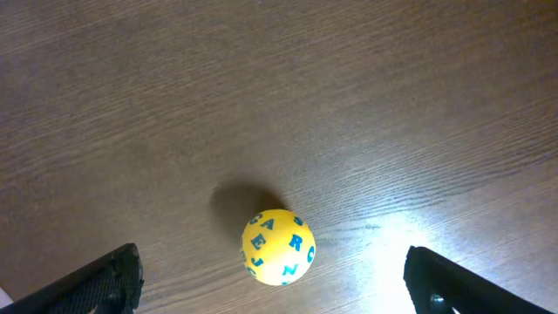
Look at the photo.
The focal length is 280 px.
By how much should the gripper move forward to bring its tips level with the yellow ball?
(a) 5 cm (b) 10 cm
b
